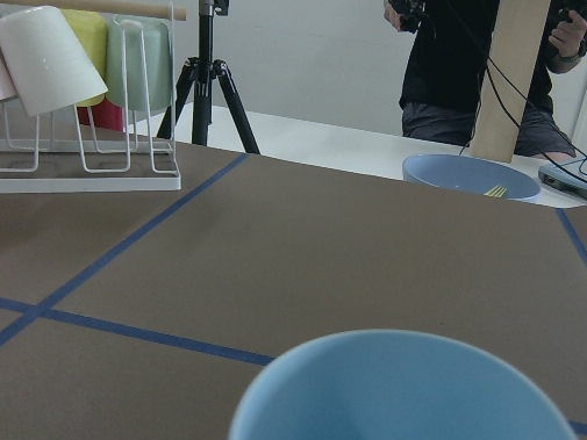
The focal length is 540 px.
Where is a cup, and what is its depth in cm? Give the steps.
Position in the image: (56, 77)
Opposite edges: (31, 8), (67, 105)
Size in pixels = √((67 − 31)² + (105 − 8)²) = 103 px
Real size ≈ 8.5 cm
Distance from the camera = focal length × real size ÷ size in pixels = 540 × 8.5 ÷ 103 = 44.6 cm
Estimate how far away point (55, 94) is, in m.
0.47
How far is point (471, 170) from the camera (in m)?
0.84
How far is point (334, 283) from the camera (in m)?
0.42
